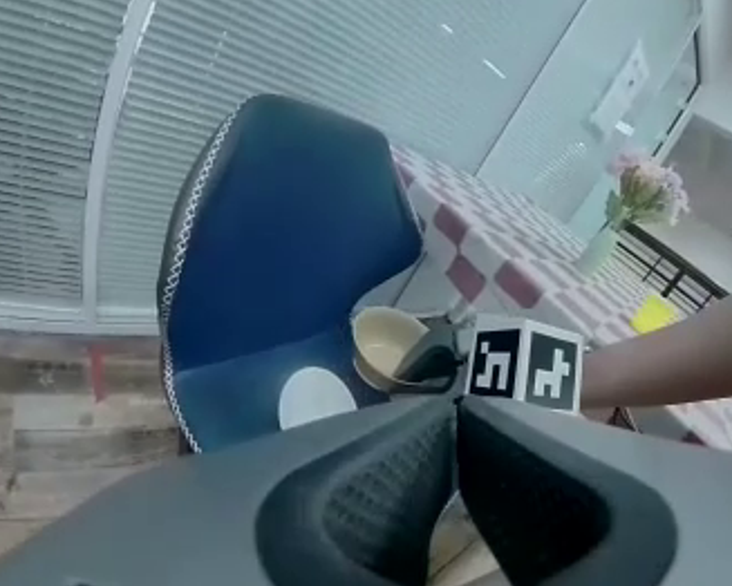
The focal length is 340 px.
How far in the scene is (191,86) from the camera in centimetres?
62.5

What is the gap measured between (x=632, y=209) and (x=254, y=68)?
0.921 meters

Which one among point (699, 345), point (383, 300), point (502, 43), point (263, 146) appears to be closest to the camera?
point (699, 345)

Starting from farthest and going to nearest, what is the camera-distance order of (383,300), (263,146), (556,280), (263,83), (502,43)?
(383,300), (502,43), (263,83), (556,280), (263,146)

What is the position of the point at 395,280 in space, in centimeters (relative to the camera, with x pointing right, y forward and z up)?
(11.8, 140.7, 5.0)

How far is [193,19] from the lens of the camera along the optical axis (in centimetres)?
52.8

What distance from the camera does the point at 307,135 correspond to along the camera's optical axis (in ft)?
1.405

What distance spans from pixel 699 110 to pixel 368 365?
339.3 cm

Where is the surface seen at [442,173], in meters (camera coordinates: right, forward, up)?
(0.199, 0.859, 0.326)

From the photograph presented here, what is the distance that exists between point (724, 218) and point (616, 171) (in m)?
4.717

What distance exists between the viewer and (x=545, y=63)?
2.995ft

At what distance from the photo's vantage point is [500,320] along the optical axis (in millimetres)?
240

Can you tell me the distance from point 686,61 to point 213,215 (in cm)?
291.6

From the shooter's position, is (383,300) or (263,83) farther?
(383,300)

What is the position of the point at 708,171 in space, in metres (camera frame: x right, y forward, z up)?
(4.147, 2.574, 1.382)

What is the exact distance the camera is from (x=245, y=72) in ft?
2.126

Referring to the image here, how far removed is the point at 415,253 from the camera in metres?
0.666

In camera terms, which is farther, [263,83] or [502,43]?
[502,43]

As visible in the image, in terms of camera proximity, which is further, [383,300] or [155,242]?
[383,300]

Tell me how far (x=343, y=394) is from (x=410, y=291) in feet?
3.173

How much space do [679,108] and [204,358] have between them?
3325 mm

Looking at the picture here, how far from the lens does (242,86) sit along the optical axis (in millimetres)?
667

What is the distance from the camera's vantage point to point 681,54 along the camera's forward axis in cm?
115.2
